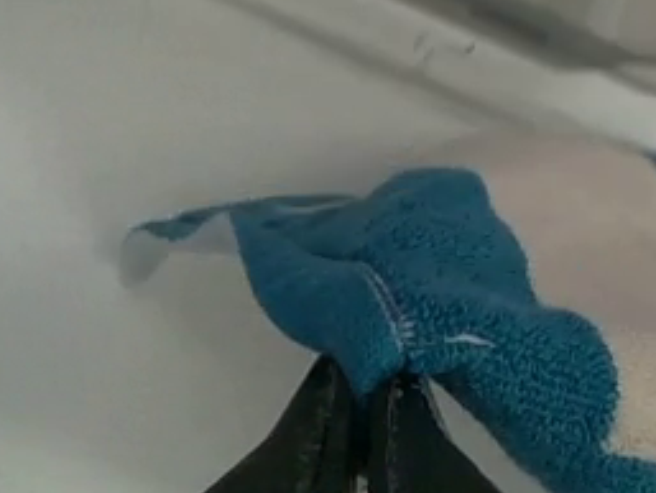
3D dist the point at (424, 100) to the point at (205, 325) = 14 cm.
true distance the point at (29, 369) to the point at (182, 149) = 11 cm.
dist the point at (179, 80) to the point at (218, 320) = 10 cm.
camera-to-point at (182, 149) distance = 42 cm.
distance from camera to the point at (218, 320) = 42 cm.
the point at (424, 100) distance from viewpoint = 45 cm.
